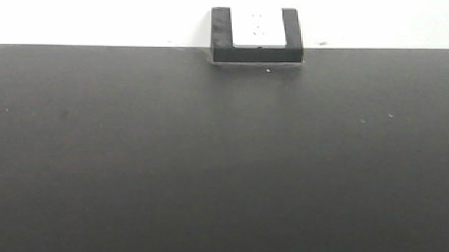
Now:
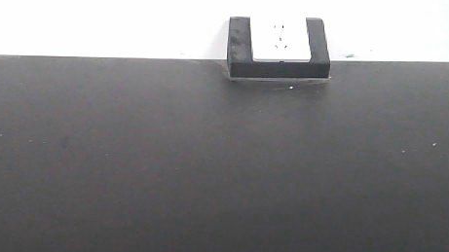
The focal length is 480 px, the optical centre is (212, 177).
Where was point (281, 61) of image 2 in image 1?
[260, 47]
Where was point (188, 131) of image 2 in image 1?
[175, 107]
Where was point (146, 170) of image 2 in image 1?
[138, 138]
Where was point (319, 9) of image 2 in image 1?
[296, 0]
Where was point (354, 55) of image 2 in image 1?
[326, 43]
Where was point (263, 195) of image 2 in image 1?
[239, 156]
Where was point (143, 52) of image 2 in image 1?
[133, 40]
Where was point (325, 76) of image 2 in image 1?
[299, 60]
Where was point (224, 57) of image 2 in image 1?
[207, 44]
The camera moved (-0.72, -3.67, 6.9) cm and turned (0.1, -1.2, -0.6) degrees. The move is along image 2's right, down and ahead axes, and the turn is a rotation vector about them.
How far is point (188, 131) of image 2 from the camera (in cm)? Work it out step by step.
Same point in image 1: (175, 107)
Lens distortion: small
Without the rotation = (175, 107) rotated by (-0.1, 1.2, 0.6) degrees = (186, 108)
Shift in y = 108 - 131 = -23 px
Pixels from centre = 108 - 177 = -69 px
Depth = (focal length * move down - pixels from centre * move ahead) / shift = (480 * (-3.67) - (-69) * 6.9) / (-23) = (-1761.6 - (-476.1)) / (-23) = -1285.5 / (-23) = 55.9 cm
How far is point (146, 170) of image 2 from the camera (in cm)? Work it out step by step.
Same point in image 1: (138, 138)
Lens distortion: small
Without the rotation = (138, 138) rotated by (-0.1, 1.2, 0.6) degrees = (149, 138)
Shift in y = 138 - 170 = -32 px
Pixels from centre = 138 - 177 = -39 px
Depth = (focal length * move down - pixels from centre * move ahead) / shift = (480 * (-3.67) - (-39) * 6.9) / (-32) = (-1761.6 - (-269.1)) / (-32) = -1492.5 / (-32) = 46.6 cm
